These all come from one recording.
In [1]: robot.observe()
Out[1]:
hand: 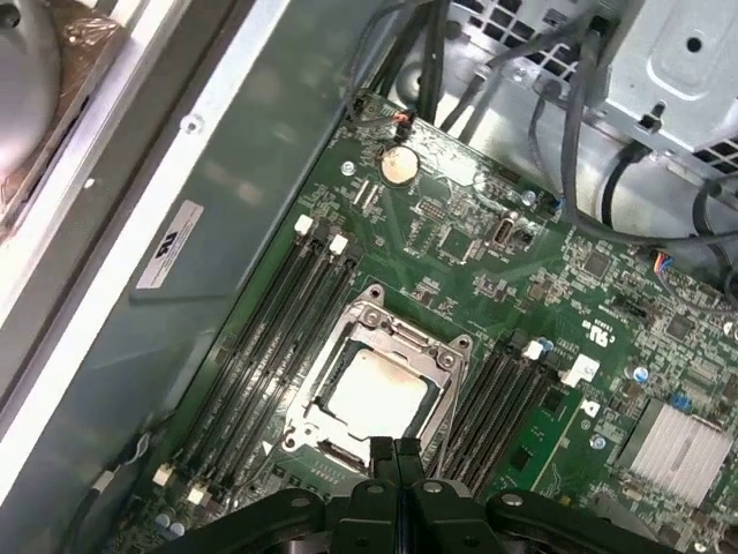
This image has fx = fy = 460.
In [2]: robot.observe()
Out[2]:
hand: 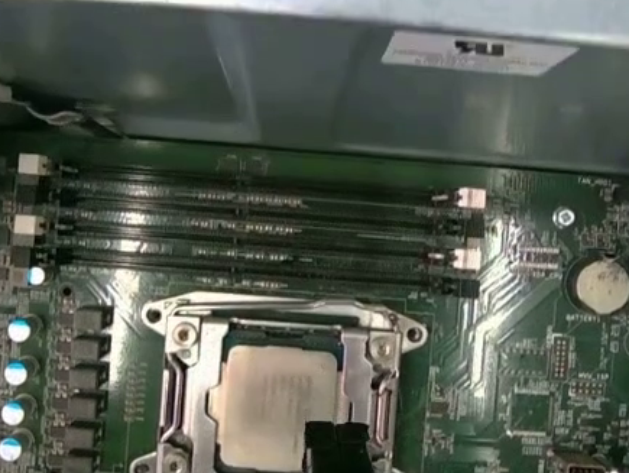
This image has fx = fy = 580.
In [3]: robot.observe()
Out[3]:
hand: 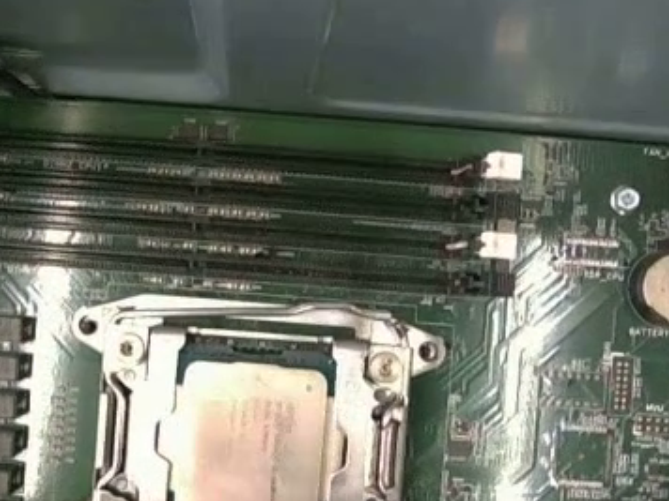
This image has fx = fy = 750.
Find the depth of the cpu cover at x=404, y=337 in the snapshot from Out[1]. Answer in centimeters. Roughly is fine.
24
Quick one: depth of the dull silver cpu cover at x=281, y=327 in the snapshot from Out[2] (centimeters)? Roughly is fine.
20
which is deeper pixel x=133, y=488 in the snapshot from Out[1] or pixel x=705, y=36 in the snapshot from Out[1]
pixel x=133, y=488 in the snapshot from Out[1]
